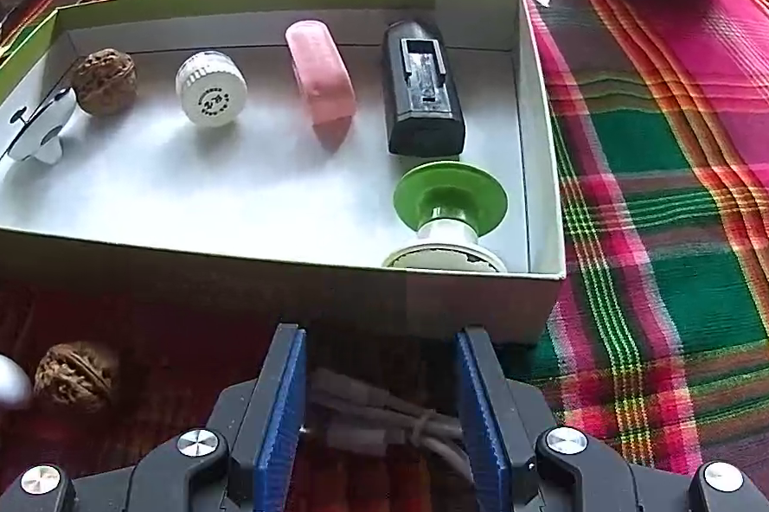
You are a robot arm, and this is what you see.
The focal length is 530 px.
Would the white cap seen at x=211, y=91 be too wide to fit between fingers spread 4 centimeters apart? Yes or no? No.
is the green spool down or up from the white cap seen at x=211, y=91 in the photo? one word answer Down.
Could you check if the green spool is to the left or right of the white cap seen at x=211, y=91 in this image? Right.
